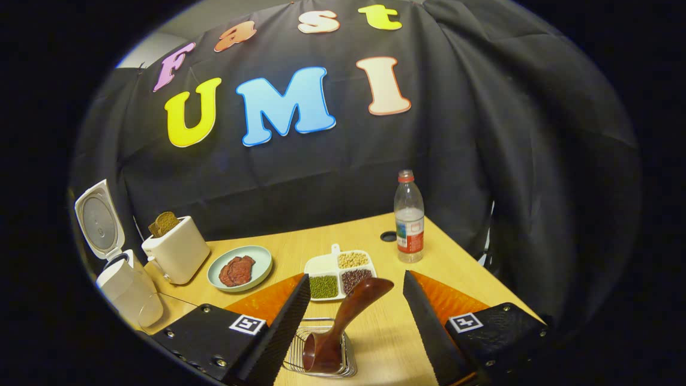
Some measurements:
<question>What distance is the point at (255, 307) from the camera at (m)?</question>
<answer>0.086</answer>
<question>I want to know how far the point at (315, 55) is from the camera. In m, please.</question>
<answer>0.572</answer>
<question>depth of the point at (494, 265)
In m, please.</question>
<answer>0.532</answer>
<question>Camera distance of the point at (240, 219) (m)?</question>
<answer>0.732</answer>
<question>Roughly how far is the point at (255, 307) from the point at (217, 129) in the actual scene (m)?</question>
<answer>0.794</answer>
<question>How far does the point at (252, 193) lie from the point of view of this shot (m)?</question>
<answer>0.707</answer>
